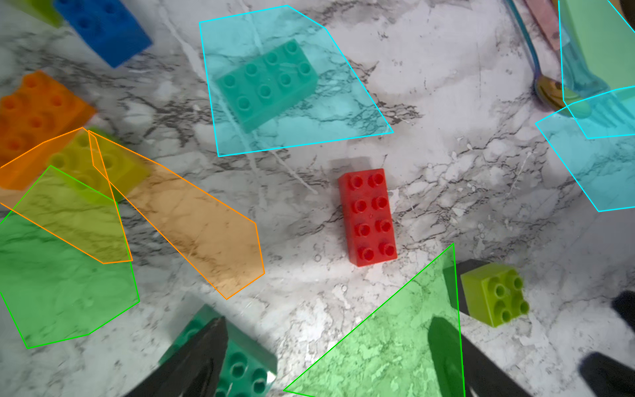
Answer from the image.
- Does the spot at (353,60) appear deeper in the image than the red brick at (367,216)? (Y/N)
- Y
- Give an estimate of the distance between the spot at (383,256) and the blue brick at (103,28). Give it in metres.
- 0.219 metres
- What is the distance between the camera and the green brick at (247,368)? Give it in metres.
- 0.132 metres
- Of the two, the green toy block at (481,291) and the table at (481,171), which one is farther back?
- the table
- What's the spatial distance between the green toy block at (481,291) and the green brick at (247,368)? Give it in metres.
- 0.160 metres
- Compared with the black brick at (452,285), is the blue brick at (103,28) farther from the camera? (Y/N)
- N
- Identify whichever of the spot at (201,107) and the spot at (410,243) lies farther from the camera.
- the spot at (410,243)
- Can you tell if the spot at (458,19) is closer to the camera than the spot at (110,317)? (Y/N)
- N
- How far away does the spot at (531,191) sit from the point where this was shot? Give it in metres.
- 0.210 metres
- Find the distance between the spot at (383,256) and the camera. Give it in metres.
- 0.157 metres
